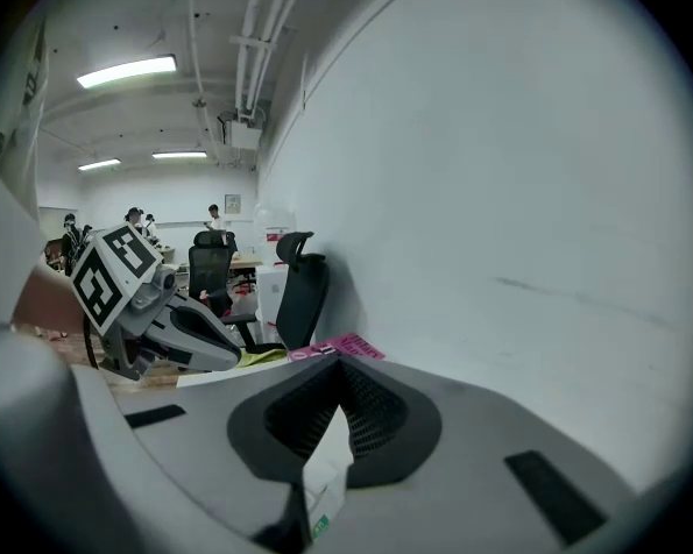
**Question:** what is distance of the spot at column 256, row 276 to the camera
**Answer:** 1.28 m.

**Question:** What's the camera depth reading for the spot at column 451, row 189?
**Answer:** 0.33 m.

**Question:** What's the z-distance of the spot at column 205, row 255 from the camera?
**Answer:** 1.51 m.

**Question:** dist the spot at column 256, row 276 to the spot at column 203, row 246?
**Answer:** 0.87 m.

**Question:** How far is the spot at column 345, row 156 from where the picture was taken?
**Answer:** 0.66 m.

